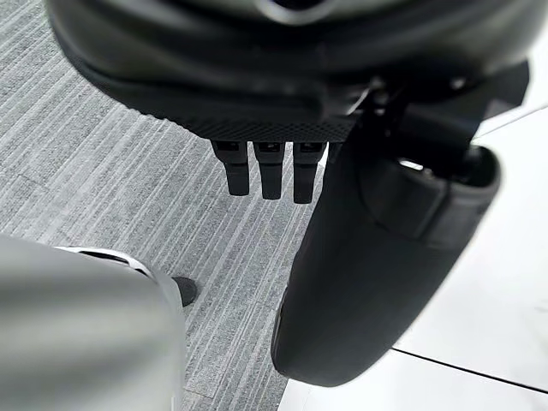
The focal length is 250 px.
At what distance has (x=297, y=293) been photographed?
0.062 meters

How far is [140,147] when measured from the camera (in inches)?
22.74

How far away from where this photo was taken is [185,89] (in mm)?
49

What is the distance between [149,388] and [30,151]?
0.626 metres

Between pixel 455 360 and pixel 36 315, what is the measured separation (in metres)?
0.409

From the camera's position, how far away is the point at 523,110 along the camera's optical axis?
0.412 meters

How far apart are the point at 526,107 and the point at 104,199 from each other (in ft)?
2.573

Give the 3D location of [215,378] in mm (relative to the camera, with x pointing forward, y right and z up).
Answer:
(548, -152, -344)

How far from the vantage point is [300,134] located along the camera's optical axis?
0.072 meters

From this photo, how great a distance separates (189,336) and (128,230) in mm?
259

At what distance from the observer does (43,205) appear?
493 millimetres

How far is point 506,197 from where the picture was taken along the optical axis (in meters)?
0.378

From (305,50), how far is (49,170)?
66.7cm

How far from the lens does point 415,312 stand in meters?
0.060

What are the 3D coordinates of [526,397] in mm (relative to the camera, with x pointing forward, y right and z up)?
(247, 238, -180)

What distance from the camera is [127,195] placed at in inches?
21.65

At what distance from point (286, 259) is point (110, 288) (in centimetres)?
57.1

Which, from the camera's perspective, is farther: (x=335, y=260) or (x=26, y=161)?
(x=26, y=161)

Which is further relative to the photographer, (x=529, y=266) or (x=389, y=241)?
(x=529, y=266)

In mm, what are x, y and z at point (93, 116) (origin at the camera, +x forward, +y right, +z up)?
(553, -416, 218)

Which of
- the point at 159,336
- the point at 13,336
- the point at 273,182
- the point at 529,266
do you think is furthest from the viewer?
the point at 529,266

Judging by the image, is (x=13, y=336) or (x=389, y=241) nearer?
(x=389, y=241)

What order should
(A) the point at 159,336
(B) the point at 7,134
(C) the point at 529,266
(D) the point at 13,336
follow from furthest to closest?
(B) the point at 7,134, (C) the point at 529,266, (A) the point at 159,336, (D) the point at 13,336
